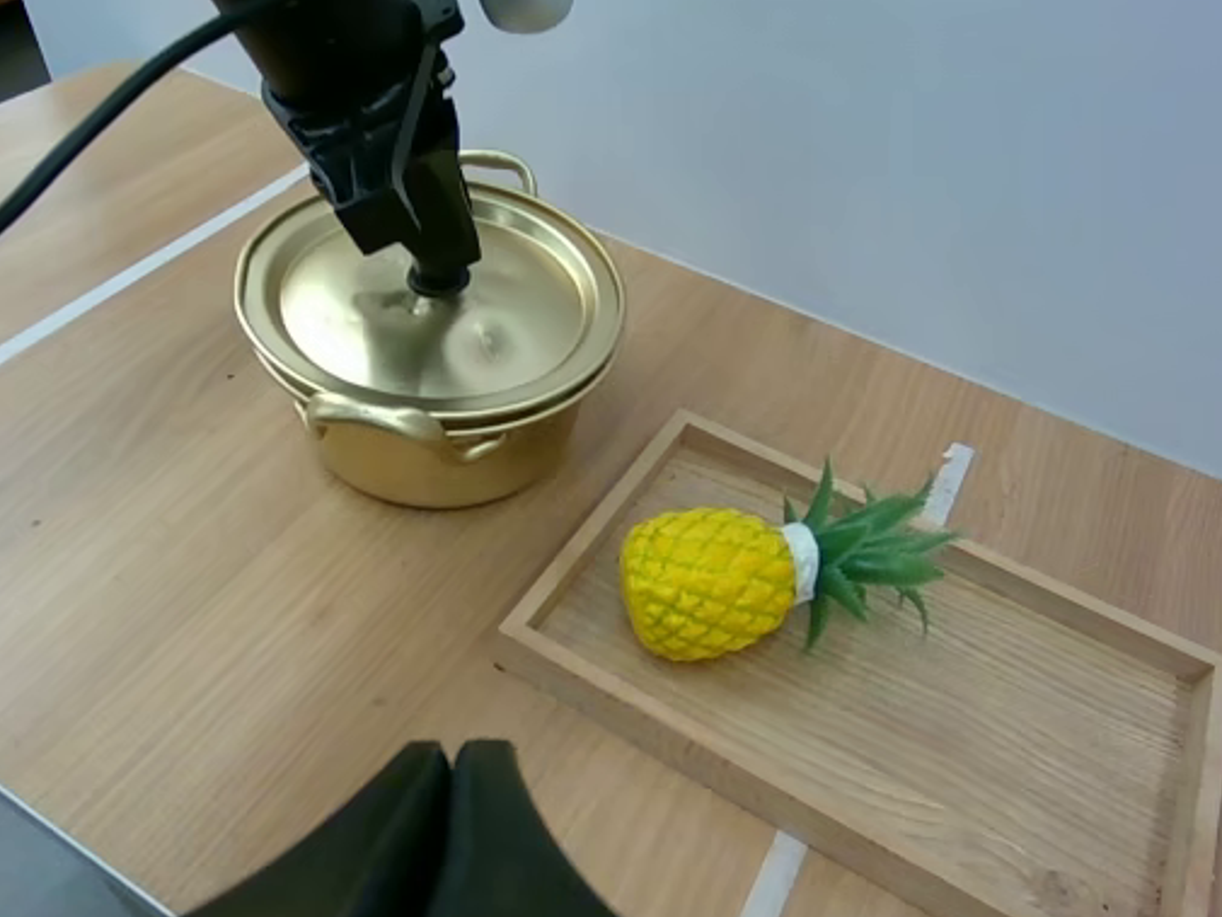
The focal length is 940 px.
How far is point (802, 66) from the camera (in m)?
0.475
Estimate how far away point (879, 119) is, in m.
0.473
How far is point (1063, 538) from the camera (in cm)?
45.7
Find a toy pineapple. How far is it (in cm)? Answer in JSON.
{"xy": [715, 579], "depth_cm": 34.0}
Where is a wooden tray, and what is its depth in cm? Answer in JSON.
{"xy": [1017, 765], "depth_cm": 36.3}
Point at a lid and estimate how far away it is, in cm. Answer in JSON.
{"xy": [332, 313], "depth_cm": 40.7}
